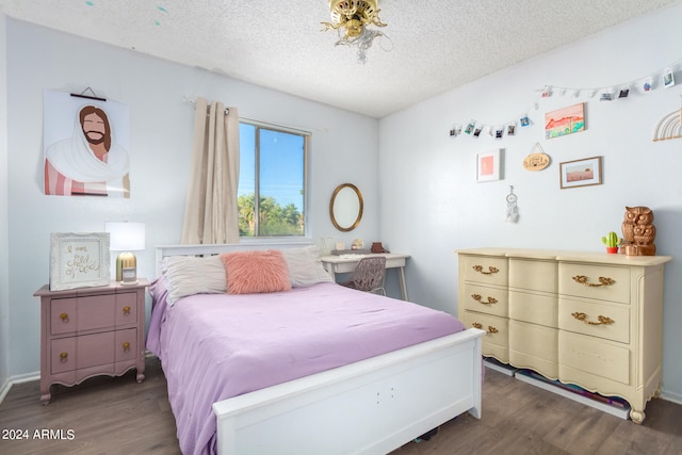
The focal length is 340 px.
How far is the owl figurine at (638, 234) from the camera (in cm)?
219.9
